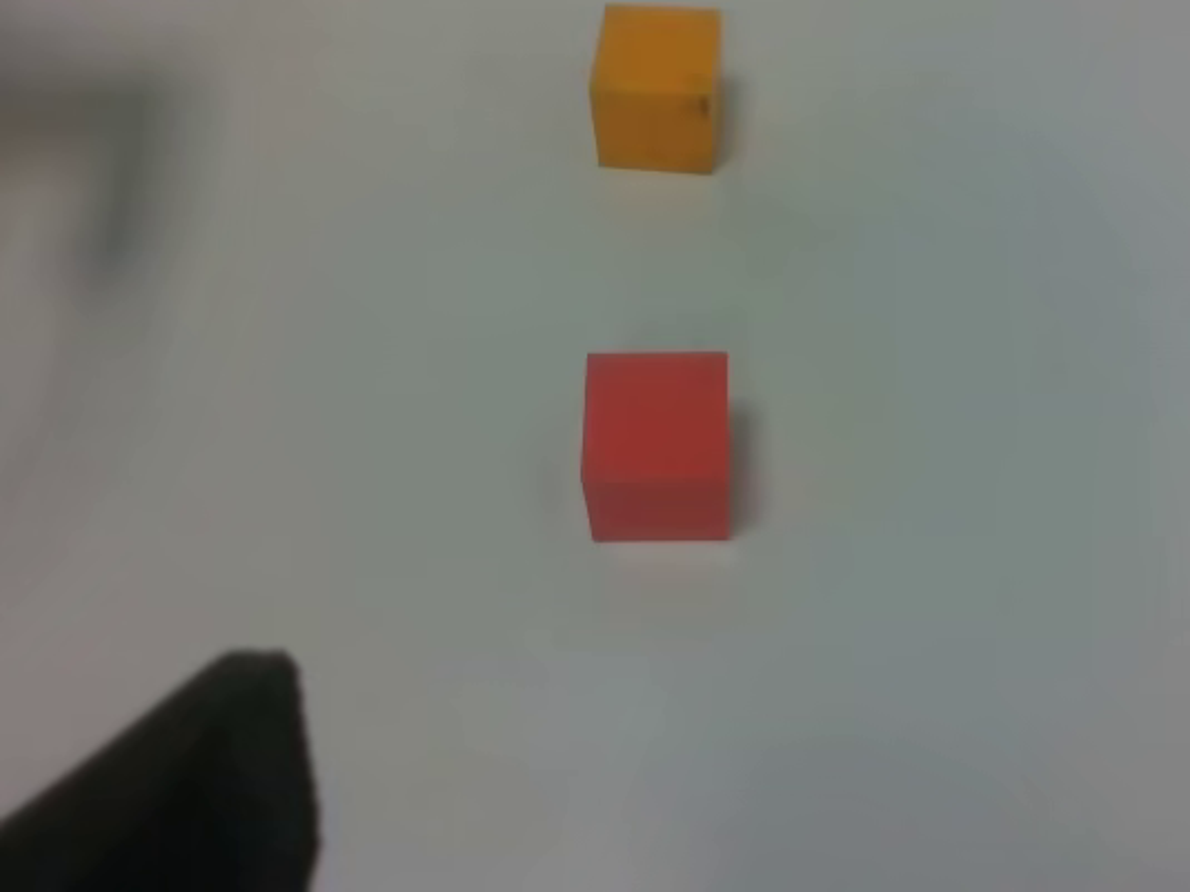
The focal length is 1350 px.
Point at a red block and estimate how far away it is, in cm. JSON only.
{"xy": [655, 408], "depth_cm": 37.4}
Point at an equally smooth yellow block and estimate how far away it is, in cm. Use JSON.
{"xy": [655, 90], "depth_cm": 44.6}
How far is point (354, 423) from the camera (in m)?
0.417
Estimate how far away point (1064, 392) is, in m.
0.424
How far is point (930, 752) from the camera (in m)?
0.357
